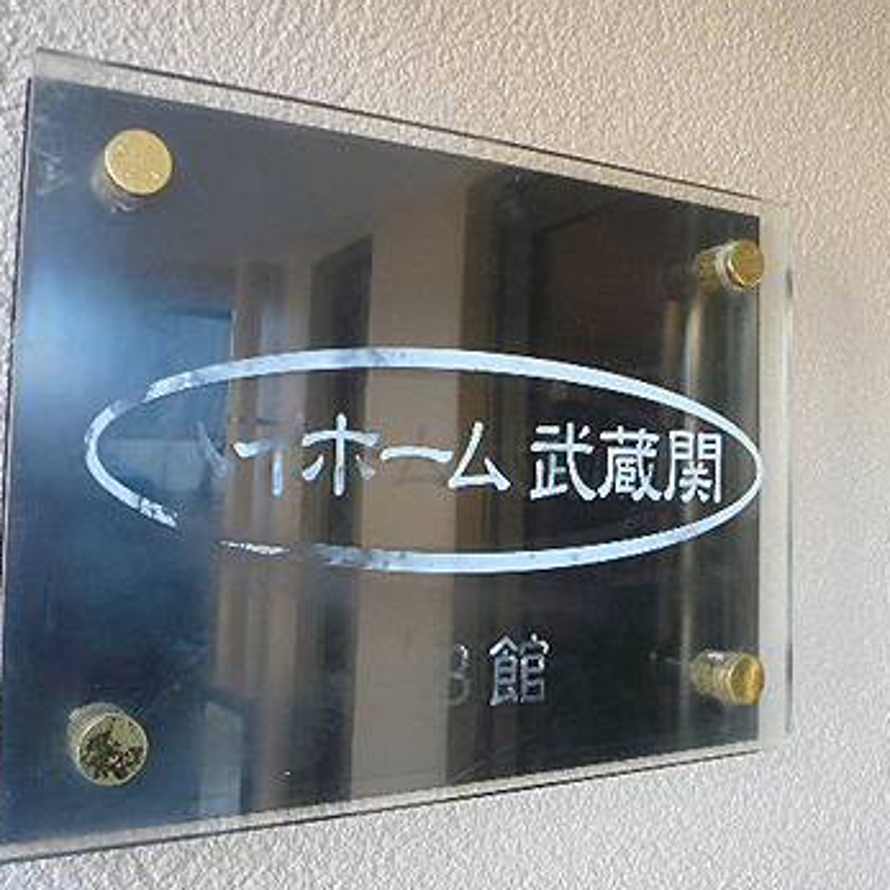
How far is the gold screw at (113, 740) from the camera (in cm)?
37.3
